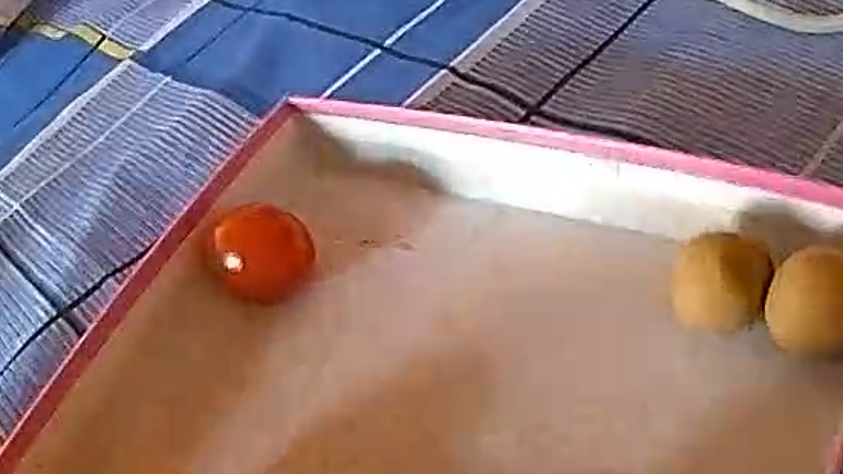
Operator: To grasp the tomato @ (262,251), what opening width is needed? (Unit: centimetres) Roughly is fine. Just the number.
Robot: 3
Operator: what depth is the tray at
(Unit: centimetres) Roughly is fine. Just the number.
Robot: 25
